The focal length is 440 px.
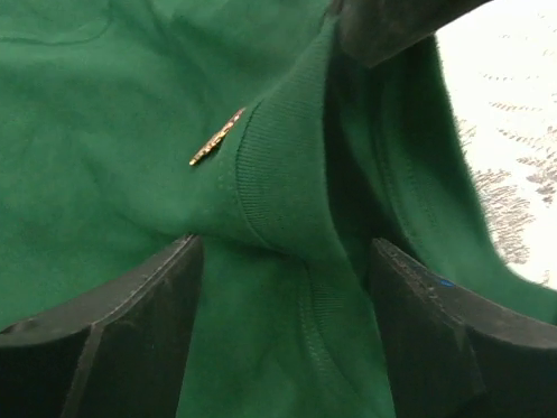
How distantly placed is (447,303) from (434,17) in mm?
58

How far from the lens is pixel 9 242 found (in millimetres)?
169

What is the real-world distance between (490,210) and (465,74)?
3.29 inches

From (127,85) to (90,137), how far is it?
2.8 centimetres

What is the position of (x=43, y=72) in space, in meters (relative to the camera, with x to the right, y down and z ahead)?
(-0.099, -0.057, 0.183)

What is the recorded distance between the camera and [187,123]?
192 millimetres

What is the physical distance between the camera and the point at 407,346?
10.6 cm

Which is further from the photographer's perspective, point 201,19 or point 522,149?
point 522,149

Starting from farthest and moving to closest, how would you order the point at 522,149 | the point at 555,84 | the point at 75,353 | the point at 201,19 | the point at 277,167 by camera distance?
the point at 555,84
the point at 522,149
the point at 201,19
the point at 277,167
the point at 75,353

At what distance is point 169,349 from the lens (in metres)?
0.118

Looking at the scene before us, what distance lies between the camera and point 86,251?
0.175 meters

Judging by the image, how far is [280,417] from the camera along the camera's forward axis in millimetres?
162

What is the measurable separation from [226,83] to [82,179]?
72 mm

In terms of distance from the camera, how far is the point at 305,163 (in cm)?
12.0

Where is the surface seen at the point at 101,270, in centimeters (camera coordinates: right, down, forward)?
(-6.9, 2.4, 17.4)

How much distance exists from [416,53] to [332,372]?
117 millimetres

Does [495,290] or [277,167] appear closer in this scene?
[277,167]

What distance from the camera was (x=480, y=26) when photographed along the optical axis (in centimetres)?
26.9

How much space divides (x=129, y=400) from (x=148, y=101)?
138 mm

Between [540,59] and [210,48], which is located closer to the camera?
[210,48]

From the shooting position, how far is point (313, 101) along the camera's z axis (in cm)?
11.1

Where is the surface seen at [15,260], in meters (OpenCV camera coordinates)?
(-0.100, 0.020, 0.169)

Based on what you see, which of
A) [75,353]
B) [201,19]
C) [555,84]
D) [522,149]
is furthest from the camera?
[555,84]
